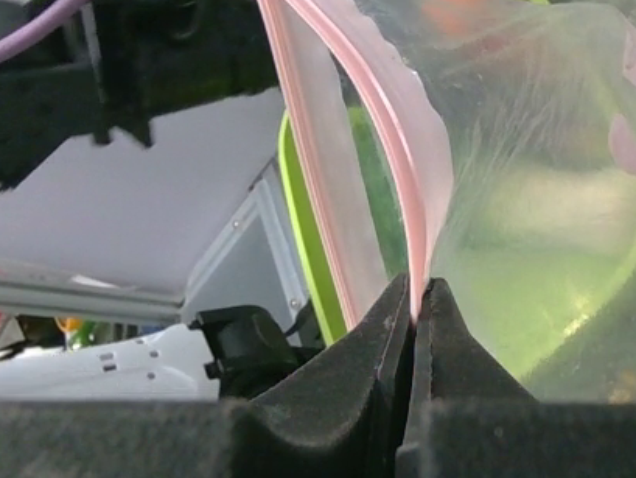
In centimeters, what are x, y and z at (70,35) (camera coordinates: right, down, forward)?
(-11.0, -9.3, 32.7)

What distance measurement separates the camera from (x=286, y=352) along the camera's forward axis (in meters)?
0.528

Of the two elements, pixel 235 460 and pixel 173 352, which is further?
pixel 173 352

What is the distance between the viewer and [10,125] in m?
0.332

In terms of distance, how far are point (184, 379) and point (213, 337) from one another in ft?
0.141

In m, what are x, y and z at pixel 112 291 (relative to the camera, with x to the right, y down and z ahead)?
(-0.242, 0.063, 0.884)

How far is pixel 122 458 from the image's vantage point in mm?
34

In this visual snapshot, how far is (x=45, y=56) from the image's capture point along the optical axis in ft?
1.066

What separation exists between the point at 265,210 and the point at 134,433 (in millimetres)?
756

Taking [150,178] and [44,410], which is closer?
[44,410]

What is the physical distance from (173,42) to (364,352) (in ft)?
0.923

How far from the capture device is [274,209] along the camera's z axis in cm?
77.2

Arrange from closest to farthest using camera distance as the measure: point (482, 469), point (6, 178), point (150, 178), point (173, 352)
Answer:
point (482, 469)
point (6, 178)
point (173, 352)
point (150, 178)

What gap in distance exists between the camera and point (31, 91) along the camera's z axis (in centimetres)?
32.4

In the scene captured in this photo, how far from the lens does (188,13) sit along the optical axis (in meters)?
0.341

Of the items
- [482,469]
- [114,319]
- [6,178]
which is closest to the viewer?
[482,469]

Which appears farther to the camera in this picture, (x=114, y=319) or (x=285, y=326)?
(x=114, y=319)

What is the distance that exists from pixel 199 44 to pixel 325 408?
30.2cm

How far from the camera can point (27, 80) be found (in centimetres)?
32.0

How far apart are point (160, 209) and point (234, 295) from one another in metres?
0.129

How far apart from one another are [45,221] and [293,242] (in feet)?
0.882

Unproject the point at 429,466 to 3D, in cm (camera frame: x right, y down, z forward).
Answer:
(0.5, 1.1, 3.2)

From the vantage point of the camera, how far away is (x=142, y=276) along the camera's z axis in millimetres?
895
